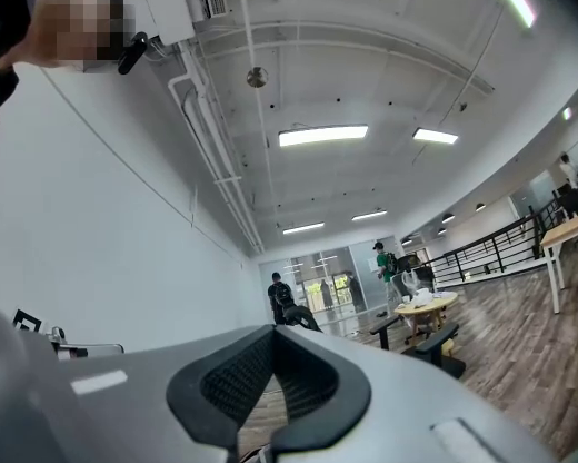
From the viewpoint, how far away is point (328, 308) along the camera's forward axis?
4.917 m

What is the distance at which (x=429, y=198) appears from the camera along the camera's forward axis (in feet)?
12.692

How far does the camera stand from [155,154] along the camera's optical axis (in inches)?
50.43

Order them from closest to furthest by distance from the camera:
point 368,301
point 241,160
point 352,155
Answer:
point 241,160, point 352,155, point 368,301

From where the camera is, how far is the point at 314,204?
5.169 metres

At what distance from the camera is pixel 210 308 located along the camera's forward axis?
1845 mm

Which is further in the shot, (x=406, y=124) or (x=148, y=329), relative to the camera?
(x=406, y=124)

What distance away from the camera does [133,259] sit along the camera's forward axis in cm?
87.6

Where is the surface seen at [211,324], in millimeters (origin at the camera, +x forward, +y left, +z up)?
(1734, 936, -1132)

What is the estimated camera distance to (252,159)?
119.26 inches

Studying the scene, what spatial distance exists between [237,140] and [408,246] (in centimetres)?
600.9

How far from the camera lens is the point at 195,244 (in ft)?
6.145

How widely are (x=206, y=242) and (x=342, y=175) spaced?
11.685 feet

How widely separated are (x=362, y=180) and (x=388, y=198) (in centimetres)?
171.4

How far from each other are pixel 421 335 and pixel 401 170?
4366 millimetres

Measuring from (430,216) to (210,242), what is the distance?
17.601ft

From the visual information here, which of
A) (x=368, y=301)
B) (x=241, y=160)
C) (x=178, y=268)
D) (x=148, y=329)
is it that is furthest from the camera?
(x=368, y=301)

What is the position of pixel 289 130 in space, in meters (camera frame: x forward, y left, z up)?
(1.806, -0.018, 1.177)

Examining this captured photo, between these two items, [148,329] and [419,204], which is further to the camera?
[419,204]

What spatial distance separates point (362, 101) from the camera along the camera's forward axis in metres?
2.267

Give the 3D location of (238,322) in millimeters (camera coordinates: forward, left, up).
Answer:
(2693, 907, -1647)

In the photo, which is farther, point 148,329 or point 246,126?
point 246,126

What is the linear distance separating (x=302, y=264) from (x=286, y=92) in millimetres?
4547
